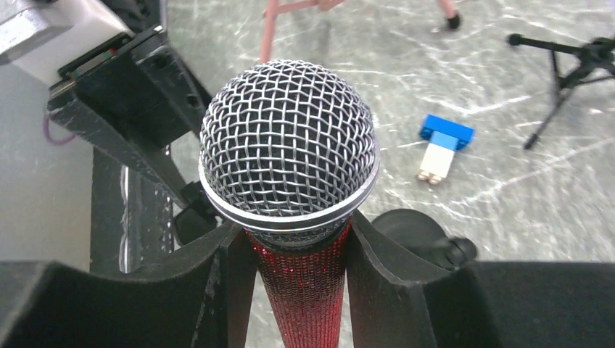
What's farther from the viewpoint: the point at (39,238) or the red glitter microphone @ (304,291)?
point at (39,238)
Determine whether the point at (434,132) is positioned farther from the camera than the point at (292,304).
Yes
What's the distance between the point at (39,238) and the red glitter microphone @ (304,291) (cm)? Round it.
51
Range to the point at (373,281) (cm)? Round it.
7
